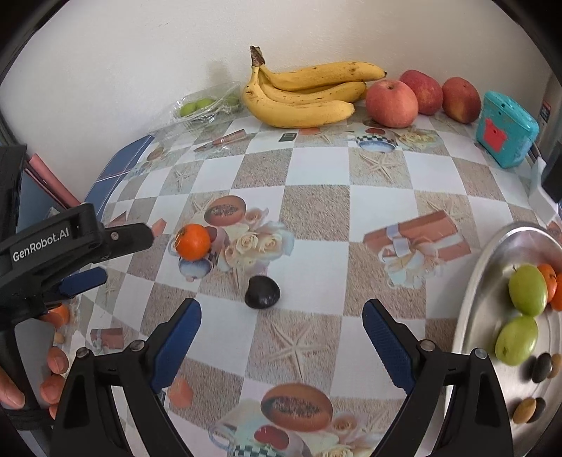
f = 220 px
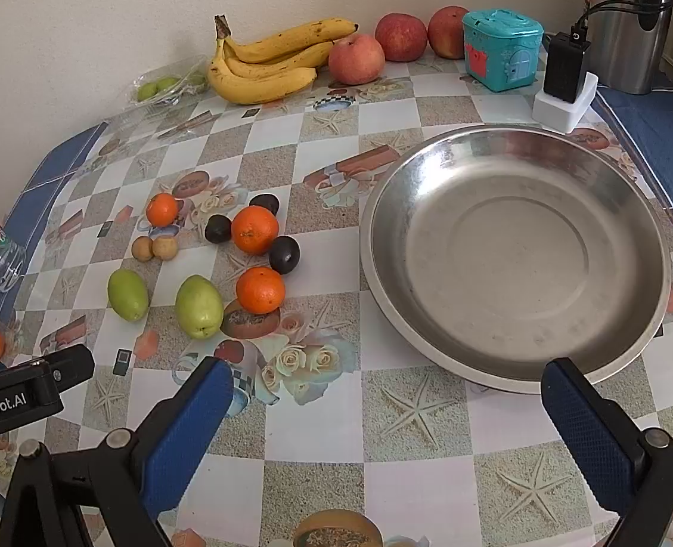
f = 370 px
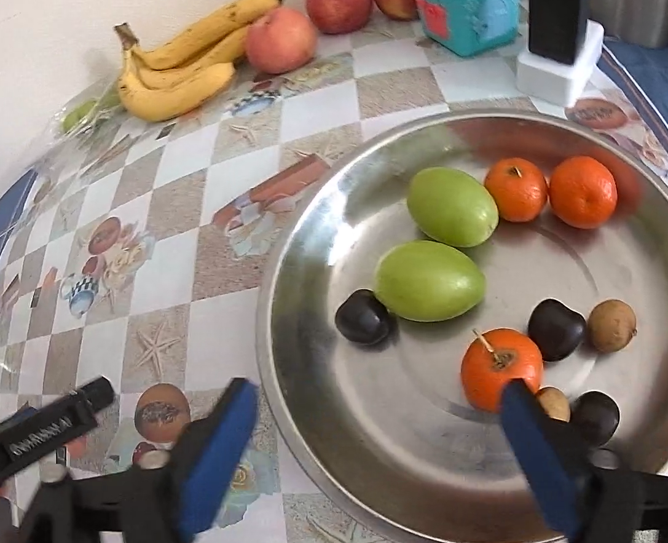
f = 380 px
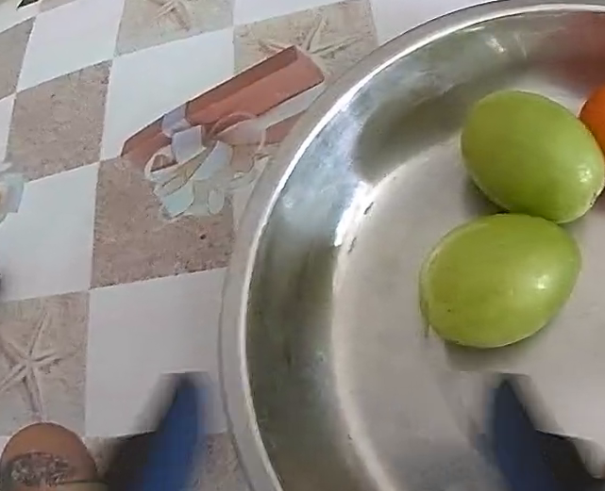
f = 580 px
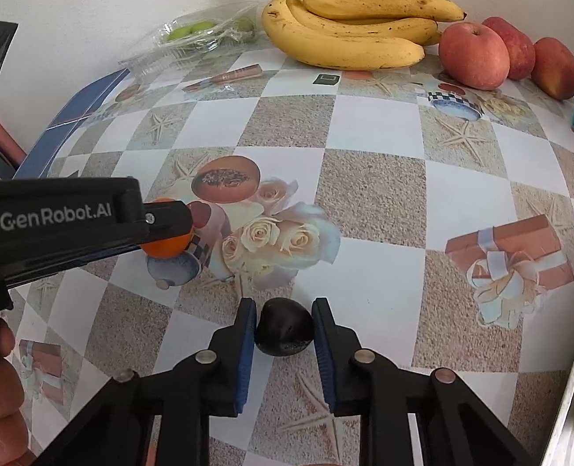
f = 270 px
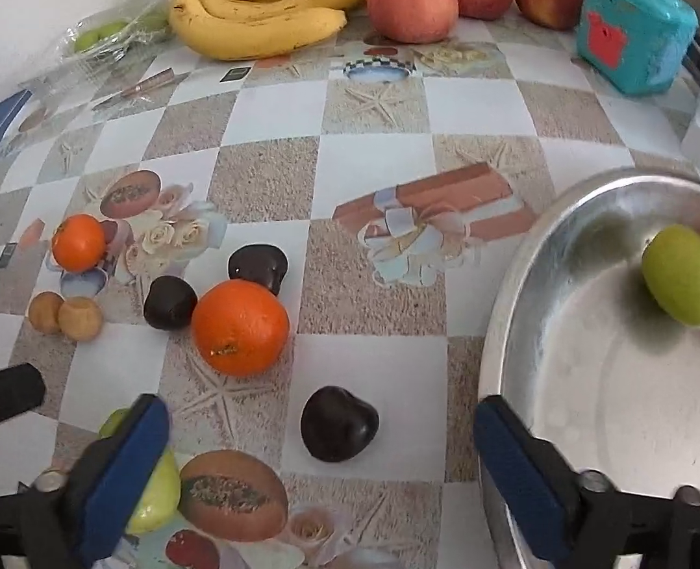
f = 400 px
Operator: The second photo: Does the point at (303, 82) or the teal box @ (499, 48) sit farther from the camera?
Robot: Ranking the point at (303, 82) and the teal box @ (499, 48) by depth, the farther comes out as the point at (303, 82).
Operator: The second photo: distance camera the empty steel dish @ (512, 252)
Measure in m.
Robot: The z-distance from the camera to the empty steel dish @ (512, 252) is 0.254 m.
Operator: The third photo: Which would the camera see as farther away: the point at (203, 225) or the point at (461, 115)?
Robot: Between the point at (461, 115) and the point at (203, 225), the one that lies farther from the camera is the point at (203, 225).
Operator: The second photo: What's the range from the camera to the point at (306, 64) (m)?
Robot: The camera sees the point at (306, 64) at a depth of 0.439 m.
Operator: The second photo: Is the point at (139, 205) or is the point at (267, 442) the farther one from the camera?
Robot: Between the point at (139, 205) and the point at (267, 442), the object deeper in the scene is the point at (139, 205).
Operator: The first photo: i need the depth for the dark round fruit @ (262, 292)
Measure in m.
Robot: The depth at the dark round fruit @ (262, 292) is 0.154 m.
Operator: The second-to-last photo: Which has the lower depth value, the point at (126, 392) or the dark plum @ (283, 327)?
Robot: Looking at the point at (126, 392) and the dark plum @ (283, 327), what sits nearer the lens is the point at (126, 392).
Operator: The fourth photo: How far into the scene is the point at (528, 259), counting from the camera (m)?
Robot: The point at (528, 259) has a depth from the camera of 0.155 m.
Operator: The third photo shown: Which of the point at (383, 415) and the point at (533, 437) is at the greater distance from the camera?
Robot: For the point at (383, 415) versus the point at (533, 437), the deeper object is the point at (383, 415).
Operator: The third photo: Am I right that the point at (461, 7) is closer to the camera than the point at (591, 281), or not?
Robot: no
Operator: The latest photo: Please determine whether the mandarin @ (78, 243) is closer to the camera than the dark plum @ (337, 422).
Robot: no
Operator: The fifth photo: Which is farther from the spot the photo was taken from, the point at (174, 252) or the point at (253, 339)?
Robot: When the point at (174, 252) and the point at (253, 339) are compared by camera distance, the farther is the point at (174, 252).
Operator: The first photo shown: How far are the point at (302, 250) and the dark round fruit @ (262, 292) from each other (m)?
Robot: A straight line from the point at (302, 250) to the dark round fruit @ (262, 292) would be 0.051 m long.
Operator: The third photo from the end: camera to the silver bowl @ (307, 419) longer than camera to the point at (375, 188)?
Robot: no
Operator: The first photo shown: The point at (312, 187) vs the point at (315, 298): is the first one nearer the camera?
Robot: no
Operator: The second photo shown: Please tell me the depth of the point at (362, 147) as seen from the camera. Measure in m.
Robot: The point at (362, 147) lies at roughly 0.352 m from the camera.
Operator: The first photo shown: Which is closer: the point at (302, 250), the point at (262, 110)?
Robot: Out of the point at (302, 250) and the point at (262, 110), closest to the camera is the point at (302, 250).
